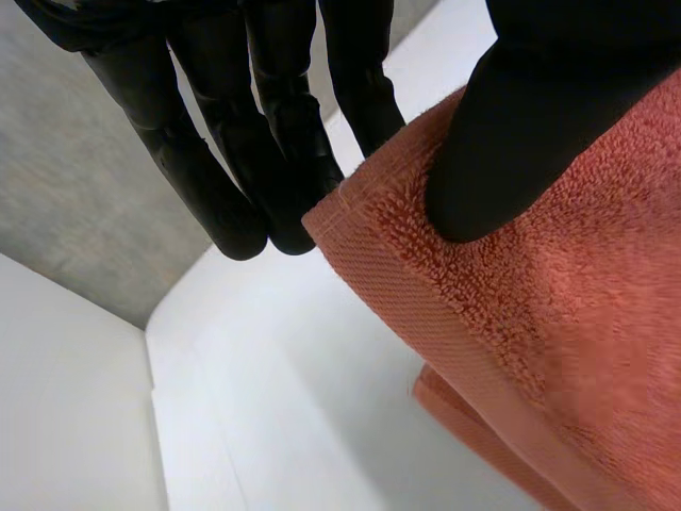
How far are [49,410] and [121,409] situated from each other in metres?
0.077

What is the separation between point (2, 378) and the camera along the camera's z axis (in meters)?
0.362

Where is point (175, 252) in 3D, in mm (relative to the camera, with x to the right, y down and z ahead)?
(-251, -9, 628)

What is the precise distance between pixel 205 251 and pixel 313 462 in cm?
42.8

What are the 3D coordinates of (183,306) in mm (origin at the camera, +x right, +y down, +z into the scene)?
(-219, 65, 579)

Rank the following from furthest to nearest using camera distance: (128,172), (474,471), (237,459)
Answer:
(128,172)
(237,459)
(474,471)

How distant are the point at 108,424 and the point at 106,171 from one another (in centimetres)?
32.0

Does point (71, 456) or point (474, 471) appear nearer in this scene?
point (474, 471)

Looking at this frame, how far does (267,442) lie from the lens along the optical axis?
13.10 inches

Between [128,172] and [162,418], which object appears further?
[128,172]

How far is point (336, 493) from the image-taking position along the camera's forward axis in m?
0.271

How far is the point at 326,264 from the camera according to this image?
16.52 inches

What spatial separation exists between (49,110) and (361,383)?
488 mm

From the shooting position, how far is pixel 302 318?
39.3 centimetres

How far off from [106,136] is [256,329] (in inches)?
12.93

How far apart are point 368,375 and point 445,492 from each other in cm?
9.6

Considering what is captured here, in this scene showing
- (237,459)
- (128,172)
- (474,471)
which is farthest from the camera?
(128,172)

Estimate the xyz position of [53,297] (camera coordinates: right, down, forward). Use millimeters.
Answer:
(-365, 49, 525)

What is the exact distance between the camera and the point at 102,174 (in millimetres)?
544

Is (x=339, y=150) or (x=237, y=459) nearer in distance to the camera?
(x=237, y=459)

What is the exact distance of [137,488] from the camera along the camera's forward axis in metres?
0.362

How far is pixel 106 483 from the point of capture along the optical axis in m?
0.346

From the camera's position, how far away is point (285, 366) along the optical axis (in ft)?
1.213
